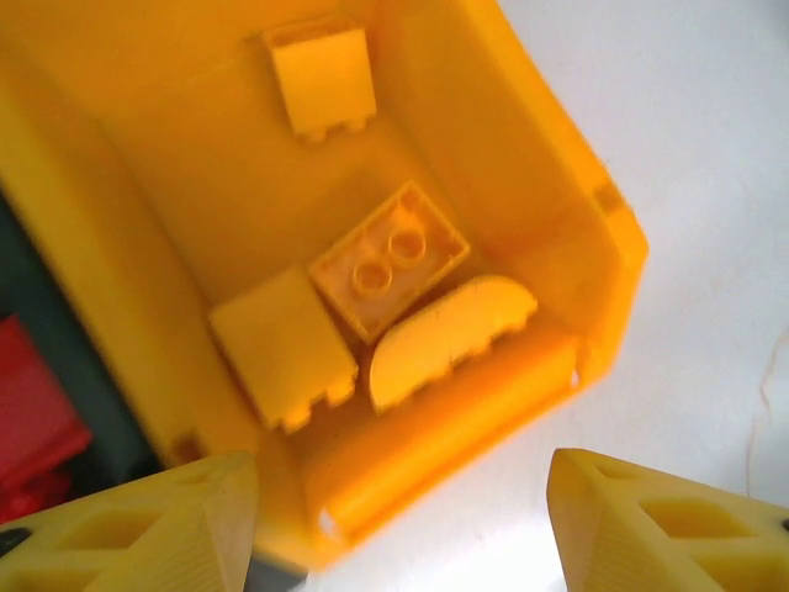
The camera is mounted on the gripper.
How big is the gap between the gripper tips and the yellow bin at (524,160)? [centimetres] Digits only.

8.9

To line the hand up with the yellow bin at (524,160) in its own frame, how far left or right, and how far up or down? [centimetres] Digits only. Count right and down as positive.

(3.4, -4.7)

